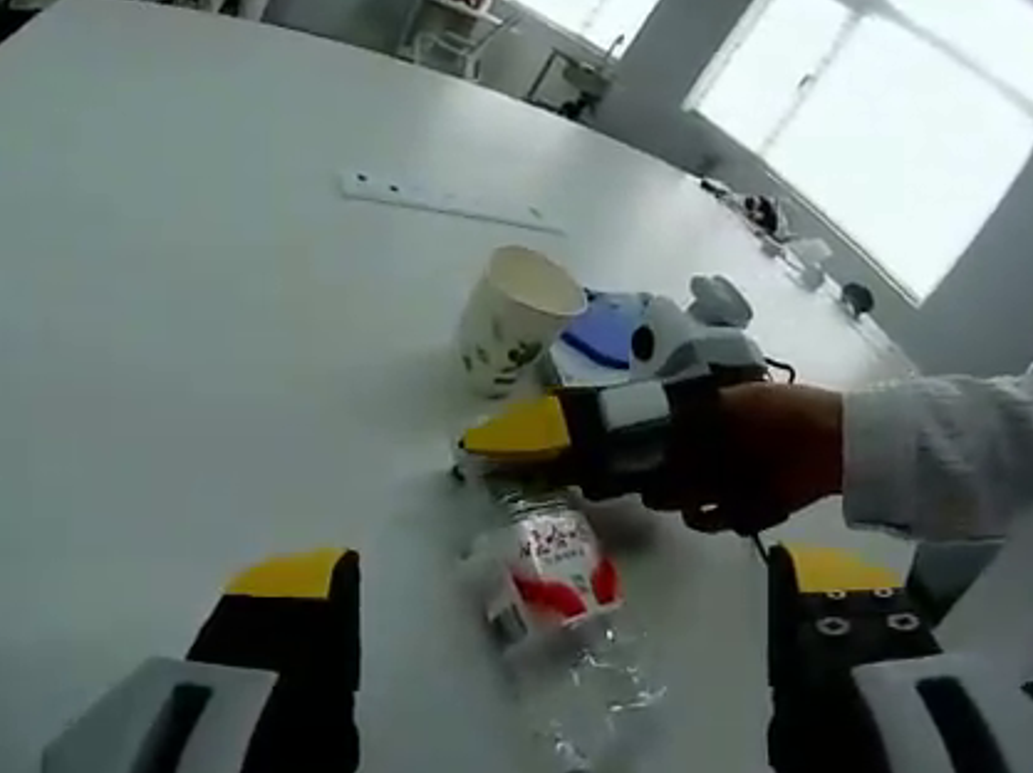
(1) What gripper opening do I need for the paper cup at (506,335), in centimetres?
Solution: Roughly 5.4 cm.
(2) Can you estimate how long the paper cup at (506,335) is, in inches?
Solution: Roughly 3.6 in.
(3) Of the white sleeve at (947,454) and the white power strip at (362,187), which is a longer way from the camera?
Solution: The white power strip.
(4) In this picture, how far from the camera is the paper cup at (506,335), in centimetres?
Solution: Roughly 30.4 cm.
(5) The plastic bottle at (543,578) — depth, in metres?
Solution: Roughly 0.189 m.
